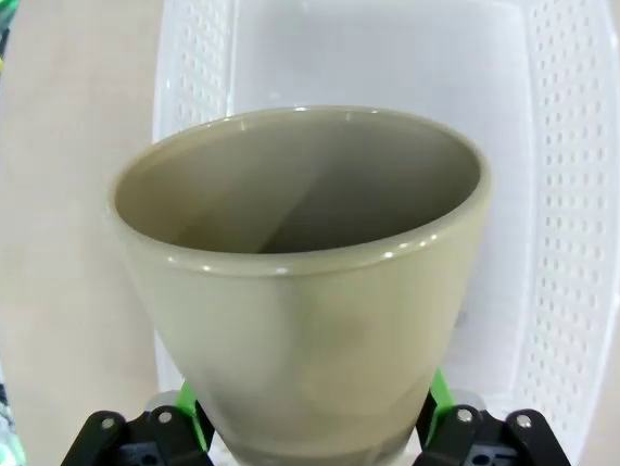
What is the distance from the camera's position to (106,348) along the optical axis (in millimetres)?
238

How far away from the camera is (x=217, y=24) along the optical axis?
0.221 meters

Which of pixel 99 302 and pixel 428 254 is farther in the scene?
pixel 99 302

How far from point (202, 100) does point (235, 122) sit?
0.129m

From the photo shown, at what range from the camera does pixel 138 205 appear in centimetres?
8.9

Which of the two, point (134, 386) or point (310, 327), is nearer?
point (310, 327)

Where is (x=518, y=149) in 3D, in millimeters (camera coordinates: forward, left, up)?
(212, -126, 51)

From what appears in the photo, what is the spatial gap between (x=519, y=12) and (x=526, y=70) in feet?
0.140

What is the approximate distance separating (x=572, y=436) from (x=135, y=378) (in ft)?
1.003

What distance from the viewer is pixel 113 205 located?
7.4 centimetres

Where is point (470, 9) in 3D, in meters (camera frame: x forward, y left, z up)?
(0.208, -0.102, 0.143)

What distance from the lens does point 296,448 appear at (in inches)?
3.31

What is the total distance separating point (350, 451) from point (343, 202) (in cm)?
7.3

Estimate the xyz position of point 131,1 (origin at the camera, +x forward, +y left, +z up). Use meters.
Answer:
(0.223, 0.125, 0.162)

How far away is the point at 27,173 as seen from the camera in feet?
0.774

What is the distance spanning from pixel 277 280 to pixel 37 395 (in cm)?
31.7

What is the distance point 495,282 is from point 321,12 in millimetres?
195

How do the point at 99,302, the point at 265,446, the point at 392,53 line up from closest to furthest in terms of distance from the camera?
1. the point at 265,446
2. the point at 392,53
3. the point at 99,302

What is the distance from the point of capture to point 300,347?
64 millimetres

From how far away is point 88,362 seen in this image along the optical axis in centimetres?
24.1

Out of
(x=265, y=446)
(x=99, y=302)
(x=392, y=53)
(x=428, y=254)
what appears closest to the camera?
(x=428, y=254)

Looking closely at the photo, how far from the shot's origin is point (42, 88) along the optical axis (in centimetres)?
23.2

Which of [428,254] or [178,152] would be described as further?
[178,152]
